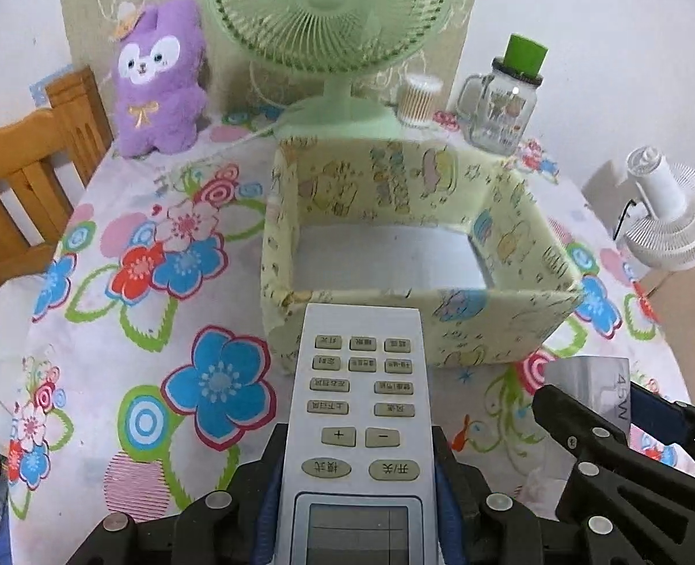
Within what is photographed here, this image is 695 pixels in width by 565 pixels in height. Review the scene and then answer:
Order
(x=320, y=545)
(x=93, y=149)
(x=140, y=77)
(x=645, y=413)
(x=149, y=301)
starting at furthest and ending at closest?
1. (x=93, y=149)
2. (x=140, y=77)
3. (x=149, y=301)
4. (x=645, y=413)
5. (x=320, y=545)

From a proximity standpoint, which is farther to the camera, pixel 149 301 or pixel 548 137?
pixel 548 137

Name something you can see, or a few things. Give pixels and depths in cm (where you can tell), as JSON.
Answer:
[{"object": "remote control", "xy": [356, 457], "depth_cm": 8.9}, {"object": "green fan", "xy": [327, 14]}, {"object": "worktop", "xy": [80, 342], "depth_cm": 24.4}]

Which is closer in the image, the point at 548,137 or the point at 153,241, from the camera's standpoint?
the point at 153,241

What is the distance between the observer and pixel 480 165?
11.20 inches

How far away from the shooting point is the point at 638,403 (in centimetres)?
12.2

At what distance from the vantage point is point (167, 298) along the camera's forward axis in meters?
0.28

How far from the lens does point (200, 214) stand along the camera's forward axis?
341mm

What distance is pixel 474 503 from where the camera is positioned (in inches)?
2.65

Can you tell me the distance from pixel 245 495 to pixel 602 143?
35.53 inches

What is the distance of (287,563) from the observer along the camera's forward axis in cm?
6.6

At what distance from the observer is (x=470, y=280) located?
0.997 feet

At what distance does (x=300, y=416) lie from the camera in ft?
0.32

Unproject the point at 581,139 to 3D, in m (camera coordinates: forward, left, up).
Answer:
(0.612, -0.504, 0.340)

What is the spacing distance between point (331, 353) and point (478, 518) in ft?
0.23

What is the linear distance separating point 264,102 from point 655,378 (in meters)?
0.64

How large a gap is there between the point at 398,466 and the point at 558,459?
10.6 centimetres

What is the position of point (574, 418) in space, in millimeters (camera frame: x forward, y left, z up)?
(110, -90, -50)
